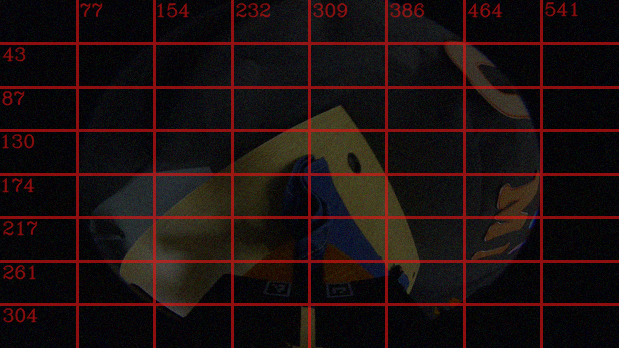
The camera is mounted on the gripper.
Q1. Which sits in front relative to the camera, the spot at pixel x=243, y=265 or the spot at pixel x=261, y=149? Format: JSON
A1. {"estimate": "spot at pixel x=243, y=265"}

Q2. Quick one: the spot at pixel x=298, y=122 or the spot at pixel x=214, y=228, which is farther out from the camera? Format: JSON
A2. {"estimate": "spot at pixel x=298, y=122"}

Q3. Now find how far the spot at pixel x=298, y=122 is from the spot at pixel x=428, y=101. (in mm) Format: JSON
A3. {"estimate_mm": 414}

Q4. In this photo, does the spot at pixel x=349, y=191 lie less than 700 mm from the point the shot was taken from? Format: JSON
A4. {"estimate": true}

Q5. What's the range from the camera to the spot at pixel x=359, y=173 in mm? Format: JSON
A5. {"estimate_mm": 361}

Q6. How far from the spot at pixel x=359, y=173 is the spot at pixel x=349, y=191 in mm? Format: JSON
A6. {"estimate_mm": 78}

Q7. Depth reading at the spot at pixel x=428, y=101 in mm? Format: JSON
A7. {"estimate_mm": 255}

